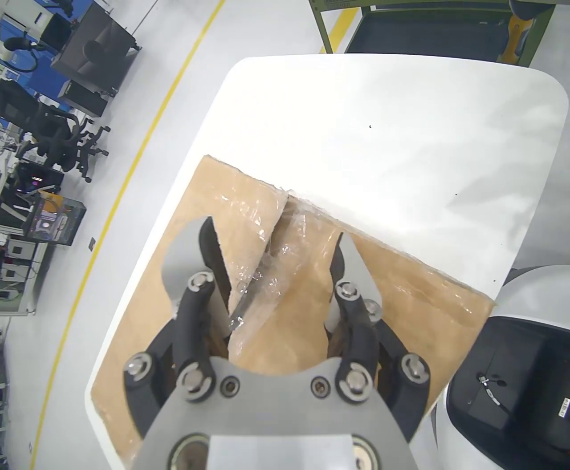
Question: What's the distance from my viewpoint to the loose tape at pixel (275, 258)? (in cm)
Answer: The loose tape at pixel (275, 258) has a depth from the camera of 14.9 cm.

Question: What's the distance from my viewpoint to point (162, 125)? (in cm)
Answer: Point (162, 125) has a depth from the camera of 188.0 cm.

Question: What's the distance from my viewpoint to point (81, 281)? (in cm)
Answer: Point (81, 281) has a depth from the camera of 198.3 cm.

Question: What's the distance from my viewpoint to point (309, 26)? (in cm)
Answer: Point (309, 26) has a depth from the camera of 131.4 cm.

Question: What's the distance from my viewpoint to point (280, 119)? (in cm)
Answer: Point (280, 119) has a depth from the camera of 39.3 cm.

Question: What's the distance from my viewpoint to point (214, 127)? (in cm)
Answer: Point (214, 127) has a depth from the camera of 47.8 cm.

